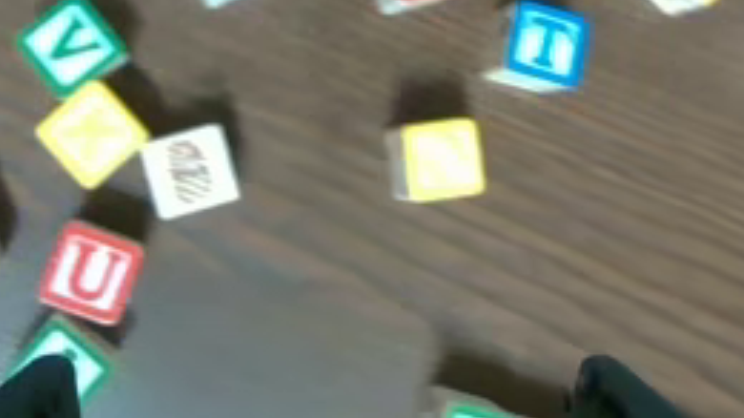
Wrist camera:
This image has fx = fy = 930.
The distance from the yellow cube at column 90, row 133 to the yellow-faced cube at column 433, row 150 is 5.2 in.
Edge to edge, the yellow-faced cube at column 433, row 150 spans 1.4 in.
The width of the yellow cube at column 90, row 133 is 1.3 in.
